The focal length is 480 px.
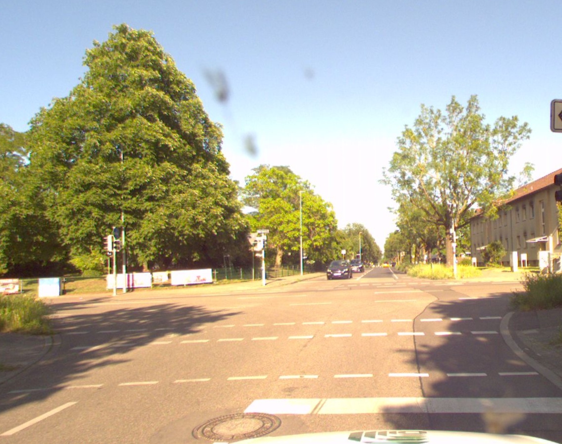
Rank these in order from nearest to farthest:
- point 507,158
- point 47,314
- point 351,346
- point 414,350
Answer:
1. point 414,350
2. point 351,346
3. point 47,314
4. point 507,158

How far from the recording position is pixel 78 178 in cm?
2957

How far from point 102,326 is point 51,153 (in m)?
18.5

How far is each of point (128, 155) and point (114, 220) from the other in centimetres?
665

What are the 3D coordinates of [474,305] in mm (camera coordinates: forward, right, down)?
(12809, 5511, 2334)

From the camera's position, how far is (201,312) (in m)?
16.0

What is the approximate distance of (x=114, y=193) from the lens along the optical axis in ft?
99.6

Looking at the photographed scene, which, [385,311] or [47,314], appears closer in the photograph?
[385,311]

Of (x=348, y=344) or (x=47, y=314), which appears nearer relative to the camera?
(x=348, y=344)

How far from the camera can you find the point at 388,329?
30.8 feet

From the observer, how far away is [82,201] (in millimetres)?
29616

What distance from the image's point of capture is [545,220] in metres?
39.0

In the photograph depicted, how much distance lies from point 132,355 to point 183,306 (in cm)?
950

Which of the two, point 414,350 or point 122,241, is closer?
point 414,350

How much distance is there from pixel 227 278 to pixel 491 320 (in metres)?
25.3

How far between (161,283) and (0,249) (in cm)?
1027

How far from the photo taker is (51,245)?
34948 mm

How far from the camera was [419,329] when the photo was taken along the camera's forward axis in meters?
9.38

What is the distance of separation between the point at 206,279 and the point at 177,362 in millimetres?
24063

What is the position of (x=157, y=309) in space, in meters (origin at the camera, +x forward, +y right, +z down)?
(17.97, -4.10, 3.07)

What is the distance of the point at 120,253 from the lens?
1360 inches

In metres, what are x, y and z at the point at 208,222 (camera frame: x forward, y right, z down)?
(29.25, -3.85, 0.06)

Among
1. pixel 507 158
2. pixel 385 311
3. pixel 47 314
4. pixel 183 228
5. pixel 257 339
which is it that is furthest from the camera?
pixel 507 158
